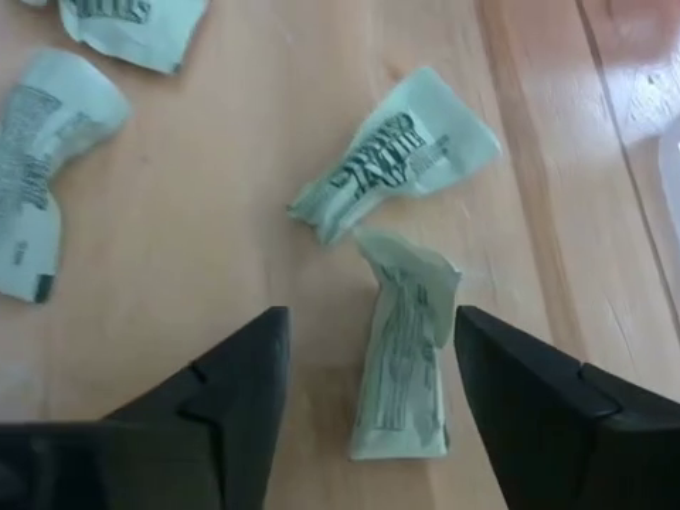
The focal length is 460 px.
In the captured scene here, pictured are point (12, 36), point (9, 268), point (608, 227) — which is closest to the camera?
point (9, 268)

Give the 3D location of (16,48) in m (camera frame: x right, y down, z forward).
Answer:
(-0.087, -0.055, 0.123)

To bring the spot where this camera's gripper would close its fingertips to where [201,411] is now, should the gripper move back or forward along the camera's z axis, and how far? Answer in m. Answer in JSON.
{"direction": "back", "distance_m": 0.048}

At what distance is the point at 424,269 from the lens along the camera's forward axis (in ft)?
0.364

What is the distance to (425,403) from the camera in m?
0.109

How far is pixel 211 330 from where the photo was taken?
11.4 centimetres

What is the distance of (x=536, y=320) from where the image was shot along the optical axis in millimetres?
132

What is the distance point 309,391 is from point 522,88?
12.0cm

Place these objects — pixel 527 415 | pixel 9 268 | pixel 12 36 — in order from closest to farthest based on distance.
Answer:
pixel 527 415, pixel 9 268, pixel 12 36

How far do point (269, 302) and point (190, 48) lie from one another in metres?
0.078

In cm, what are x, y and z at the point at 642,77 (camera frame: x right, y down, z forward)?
(11.1, -6.5, 16.9)

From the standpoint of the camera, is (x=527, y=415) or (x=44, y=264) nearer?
(x=527, y=415)

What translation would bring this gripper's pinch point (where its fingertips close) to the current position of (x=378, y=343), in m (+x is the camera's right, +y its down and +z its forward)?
(-0.001, 0.003, 0.004)

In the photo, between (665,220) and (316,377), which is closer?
(316,377)

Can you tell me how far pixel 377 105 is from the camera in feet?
0.464

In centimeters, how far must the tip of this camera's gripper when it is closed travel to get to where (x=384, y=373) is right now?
1.0

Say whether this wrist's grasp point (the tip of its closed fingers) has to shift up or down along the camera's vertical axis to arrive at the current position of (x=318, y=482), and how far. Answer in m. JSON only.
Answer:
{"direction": "down", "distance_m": 0.035}

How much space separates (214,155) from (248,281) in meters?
0.036

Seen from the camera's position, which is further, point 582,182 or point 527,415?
point 582,182

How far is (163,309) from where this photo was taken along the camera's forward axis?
11.3cm

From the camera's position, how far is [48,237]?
10.7 cm

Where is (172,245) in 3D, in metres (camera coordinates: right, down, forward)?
(-0.043, -0.002, 0.117)

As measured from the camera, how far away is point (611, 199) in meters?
0.150

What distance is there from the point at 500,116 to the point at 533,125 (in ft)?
0.039

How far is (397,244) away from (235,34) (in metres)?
0.082

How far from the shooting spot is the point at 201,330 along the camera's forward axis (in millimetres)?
113

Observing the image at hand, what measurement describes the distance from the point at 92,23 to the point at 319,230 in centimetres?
8.4
